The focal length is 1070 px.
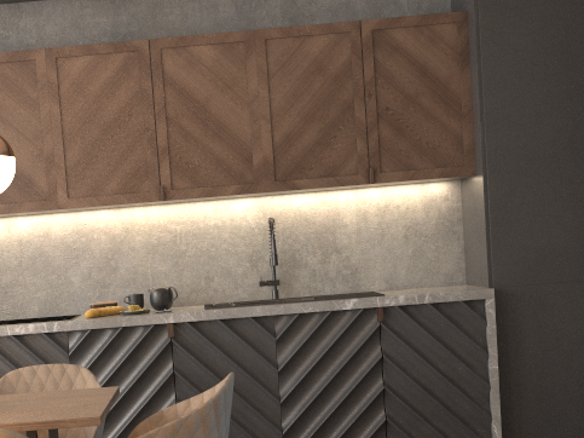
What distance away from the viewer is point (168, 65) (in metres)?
5.85

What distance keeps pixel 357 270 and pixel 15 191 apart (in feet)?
6.55

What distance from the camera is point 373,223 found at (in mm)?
6268

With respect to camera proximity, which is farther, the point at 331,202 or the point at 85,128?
the point at 331,202

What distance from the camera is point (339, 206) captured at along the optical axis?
6.26 metres

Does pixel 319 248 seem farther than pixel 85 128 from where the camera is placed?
Yes

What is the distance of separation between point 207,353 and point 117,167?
44.5 inches

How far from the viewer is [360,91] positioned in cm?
593

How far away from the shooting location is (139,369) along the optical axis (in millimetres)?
5571

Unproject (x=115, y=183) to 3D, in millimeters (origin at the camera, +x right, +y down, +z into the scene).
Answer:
(-960, -197, 5813)

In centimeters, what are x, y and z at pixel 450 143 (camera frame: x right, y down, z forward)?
(84, -39, 596)

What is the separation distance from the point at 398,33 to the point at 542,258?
1.42m

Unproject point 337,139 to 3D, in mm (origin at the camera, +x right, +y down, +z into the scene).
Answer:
(240, -419, 5918)

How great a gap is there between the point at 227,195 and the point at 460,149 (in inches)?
49.8

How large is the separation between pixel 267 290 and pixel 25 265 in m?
1.41

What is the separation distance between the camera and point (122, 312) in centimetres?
571

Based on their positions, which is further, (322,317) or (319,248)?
(319,248)

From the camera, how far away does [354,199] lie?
6.26m

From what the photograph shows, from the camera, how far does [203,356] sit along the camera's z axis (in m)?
5.61

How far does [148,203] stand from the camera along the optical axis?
19.7 ft

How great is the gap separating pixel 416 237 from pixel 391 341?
0.82 m
